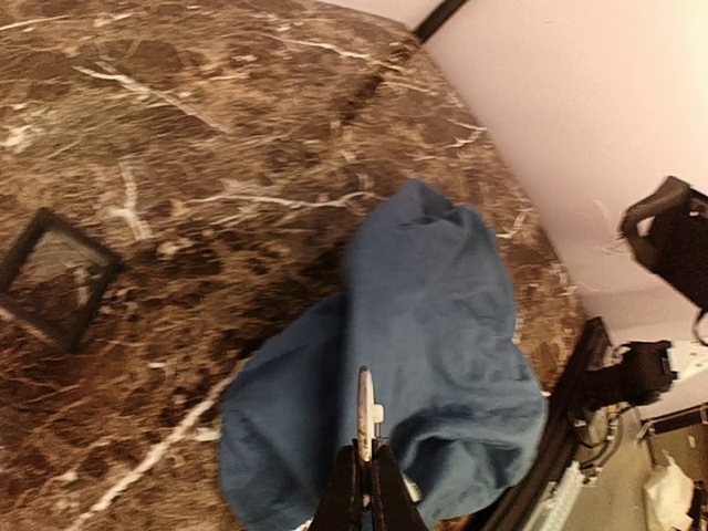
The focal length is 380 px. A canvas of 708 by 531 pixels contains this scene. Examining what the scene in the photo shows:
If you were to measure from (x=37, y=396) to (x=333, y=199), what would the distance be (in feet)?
0.972

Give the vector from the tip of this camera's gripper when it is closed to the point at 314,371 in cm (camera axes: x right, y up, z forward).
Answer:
(-2.4, -1.4, 14.1)

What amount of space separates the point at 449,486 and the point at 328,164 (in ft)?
1.012

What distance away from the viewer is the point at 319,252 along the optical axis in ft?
1.068

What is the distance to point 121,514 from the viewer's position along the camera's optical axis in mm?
162

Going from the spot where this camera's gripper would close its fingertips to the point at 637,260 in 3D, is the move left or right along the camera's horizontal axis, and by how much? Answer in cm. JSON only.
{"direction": "right", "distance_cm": 18.6}

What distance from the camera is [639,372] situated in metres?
0.403

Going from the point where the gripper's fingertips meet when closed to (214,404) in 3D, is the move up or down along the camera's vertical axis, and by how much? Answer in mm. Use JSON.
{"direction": "down", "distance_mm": 38}

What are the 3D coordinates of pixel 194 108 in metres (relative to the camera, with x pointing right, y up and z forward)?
(-0.142, 0.141, 0.309)

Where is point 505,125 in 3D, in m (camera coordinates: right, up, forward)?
(0.306, 0.270, 0.670)

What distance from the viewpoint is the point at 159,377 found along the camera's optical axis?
214 mm

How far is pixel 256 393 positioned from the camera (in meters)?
0.212

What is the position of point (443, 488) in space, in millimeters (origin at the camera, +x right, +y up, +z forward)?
(63, -150, 217)

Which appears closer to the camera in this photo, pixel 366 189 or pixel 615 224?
pixel 366 189

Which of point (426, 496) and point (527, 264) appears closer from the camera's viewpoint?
point (426, 496)

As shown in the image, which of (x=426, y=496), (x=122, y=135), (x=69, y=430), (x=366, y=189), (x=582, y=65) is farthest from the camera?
(x=582, y=65)

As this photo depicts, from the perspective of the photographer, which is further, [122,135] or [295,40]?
[295,40]

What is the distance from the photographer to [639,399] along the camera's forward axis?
1.301 feet

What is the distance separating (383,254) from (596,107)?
564mm

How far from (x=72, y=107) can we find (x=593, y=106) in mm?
741

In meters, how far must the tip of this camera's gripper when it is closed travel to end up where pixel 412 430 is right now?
0.194

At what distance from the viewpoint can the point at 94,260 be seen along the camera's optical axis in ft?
0.693

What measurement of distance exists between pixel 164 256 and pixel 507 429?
1.013 ft

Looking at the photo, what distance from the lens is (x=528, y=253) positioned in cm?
55.3

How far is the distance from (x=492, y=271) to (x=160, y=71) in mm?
377

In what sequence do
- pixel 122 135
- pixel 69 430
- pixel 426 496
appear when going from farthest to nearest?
pixel 122 135, pixel 426 496, pixel 69 430

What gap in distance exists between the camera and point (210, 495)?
19.9 centimetres
